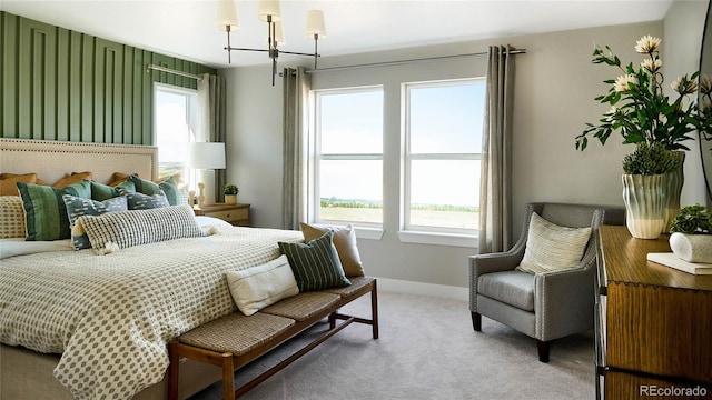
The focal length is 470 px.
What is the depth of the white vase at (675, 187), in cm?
165.6
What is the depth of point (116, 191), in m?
3.56
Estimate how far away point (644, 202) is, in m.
1.64
